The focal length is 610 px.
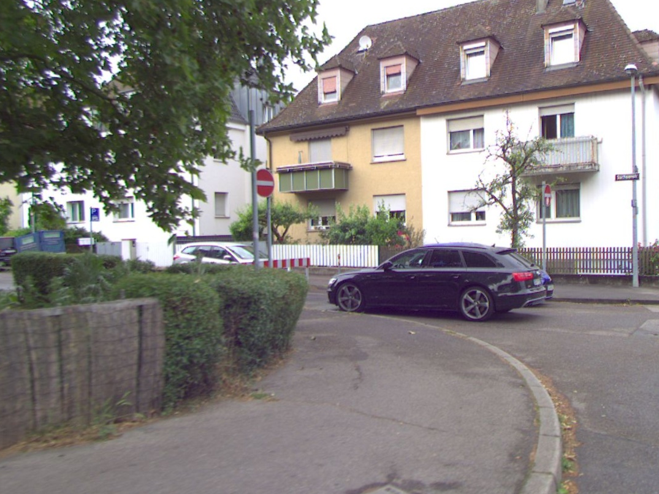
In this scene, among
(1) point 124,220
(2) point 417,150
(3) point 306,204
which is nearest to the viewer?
(2) point 417,150

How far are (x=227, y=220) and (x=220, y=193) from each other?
1556mm

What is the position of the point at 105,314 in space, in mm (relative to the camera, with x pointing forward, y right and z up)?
(4478, -1597, -464)

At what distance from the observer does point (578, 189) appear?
877 inches

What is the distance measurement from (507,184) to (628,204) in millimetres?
4490

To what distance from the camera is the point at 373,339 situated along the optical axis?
857 centimetres

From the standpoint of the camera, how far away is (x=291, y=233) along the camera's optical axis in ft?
97.7

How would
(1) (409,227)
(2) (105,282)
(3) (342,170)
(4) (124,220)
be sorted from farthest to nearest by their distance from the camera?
(4) (124,220) > (3) (342,170) > (1) (409,227) > (2) (105,282)

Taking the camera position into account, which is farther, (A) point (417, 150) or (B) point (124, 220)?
(B) point (124, 220)

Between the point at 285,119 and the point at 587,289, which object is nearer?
the point at 587,289

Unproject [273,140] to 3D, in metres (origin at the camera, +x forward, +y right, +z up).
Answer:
(30.23, -2.72, 5.05)

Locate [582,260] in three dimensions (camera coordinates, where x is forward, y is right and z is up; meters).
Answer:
(21.85, 9.29, -0.49)

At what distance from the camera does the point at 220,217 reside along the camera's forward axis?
34.5m

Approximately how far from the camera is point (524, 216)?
2077cm

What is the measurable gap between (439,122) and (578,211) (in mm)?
6584

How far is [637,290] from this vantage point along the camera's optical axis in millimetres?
16094

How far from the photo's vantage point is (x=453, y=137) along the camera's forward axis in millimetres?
25114

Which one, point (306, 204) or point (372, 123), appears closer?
point (372, 123)

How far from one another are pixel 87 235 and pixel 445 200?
22659 millimetres

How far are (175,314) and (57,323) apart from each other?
0.87 m

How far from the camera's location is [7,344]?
407 centimetres

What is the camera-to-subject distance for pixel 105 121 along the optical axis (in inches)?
342

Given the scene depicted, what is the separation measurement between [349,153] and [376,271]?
50.6 feet
